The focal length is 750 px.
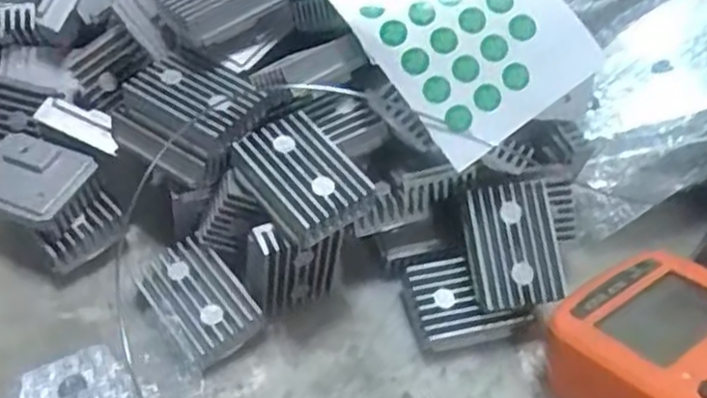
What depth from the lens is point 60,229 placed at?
0.279 meters

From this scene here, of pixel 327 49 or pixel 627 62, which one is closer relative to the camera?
pixel 327 49

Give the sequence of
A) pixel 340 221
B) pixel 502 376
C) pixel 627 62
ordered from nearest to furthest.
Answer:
pixel 340 221 → pixel 502 376 → pixel 627 62

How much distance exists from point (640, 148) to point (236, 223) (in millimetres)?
168

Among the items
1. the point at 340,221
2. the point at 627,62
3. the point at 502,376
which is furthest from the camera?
the point at 627,62

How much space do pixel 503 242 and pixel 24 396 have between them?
0.568 feet

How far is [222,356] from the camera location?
0.887 feet

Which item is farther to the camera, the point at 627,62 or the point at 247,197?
the point at 627,62

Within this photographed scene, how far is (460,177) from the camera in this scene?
0.291 m

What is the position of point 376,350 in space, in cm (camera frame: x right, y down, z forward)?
(0.9, 5.7, 28.4)

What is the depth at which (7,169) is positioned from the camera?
28.7 centimetres

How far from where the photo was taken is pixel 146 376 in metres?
0.251

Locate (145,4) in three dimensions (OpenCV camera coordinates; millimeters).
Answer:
(-82, -76, 293)

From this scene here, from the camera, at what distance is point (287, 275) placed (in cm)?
27.0

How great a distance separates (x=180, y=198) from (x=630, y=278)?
0.170 metres

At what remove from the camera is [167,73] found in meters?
0.283

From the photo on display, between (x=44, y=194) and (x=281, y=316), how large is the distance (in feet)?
0.325

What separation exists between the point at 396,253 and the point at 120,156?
116mm

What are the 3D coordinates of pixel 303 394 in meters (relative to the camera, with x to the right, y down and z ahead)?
(-0.018, 0.071, 0.270)

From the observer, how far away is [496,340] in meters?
0.290

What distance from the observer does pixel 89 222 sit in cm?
29.2

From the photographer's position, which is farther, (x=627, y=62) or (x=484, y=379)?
(x=627, y=62)

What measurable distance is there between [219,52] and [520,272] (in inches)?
5.52
